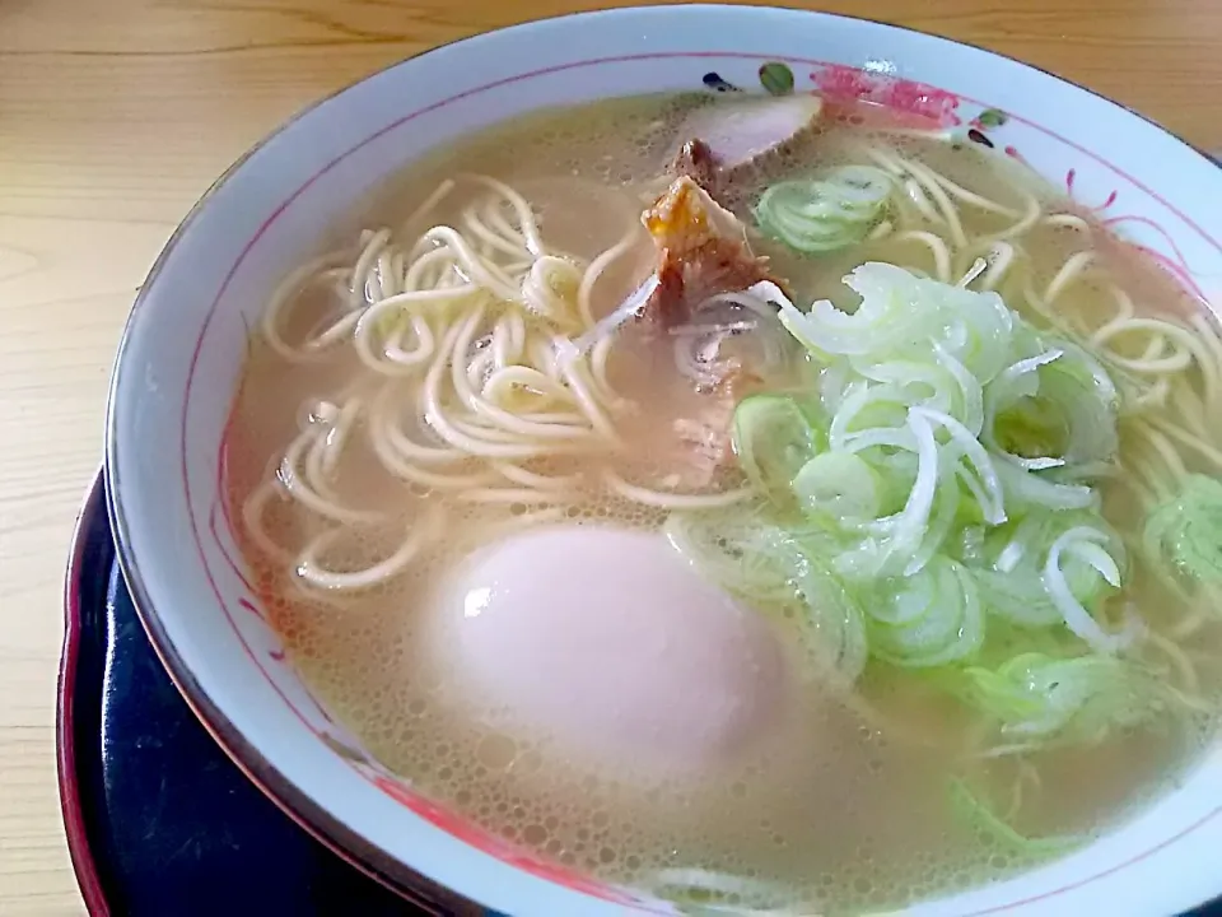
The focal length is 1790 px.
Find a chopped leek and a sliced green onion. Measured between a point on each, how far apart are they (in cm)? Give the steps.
Chopped leek: pixel (951, 508), depth ≈ 25.4 cm
Sliced green onion: pixel (825, 209), depth ≈ 30.9 cm
Difference in the image plane ≈ 5.1 cm
Depth difference = 30.9 - 25.4 = 5.5 cm
Total distance = √(difference in the image plane² + depth difference²) = √(5.1² + 5.5²) = 7.5 cm
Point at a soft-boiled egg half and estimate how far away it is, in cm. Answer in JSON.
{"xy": [609, 651], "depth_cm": 24.0}
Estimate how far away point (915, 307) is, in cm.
27.0
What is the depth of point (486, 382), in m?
0.28
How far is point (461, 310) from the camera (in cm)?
29.2
